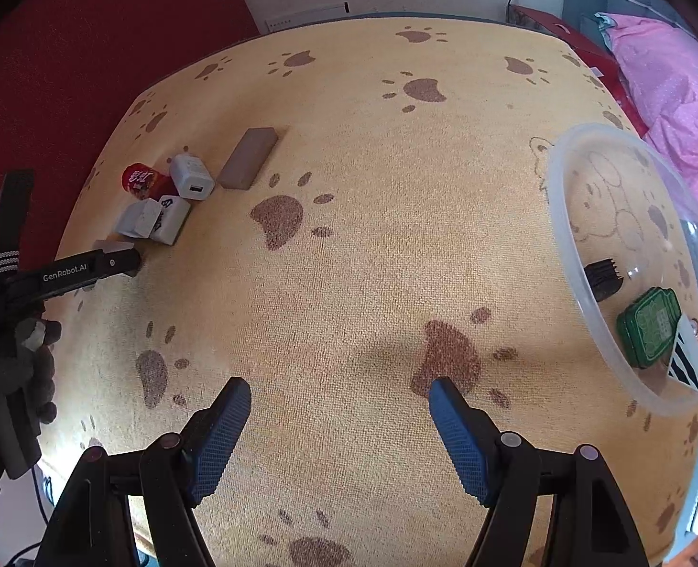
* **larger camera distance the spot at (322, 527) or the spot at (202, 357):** The spot at (202, 357)
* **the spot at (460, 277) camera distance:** 0.166 meters
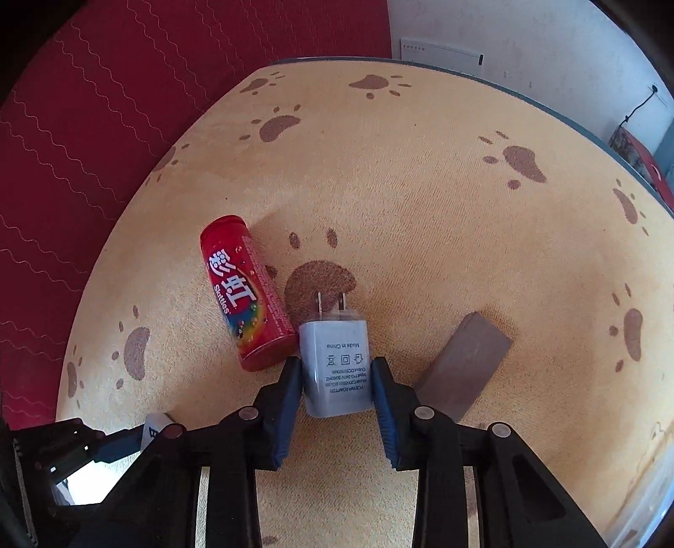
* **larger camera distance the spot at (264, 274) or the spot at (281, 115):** The spot at (281, 115)
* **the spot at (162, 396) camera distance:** 0.144 meters
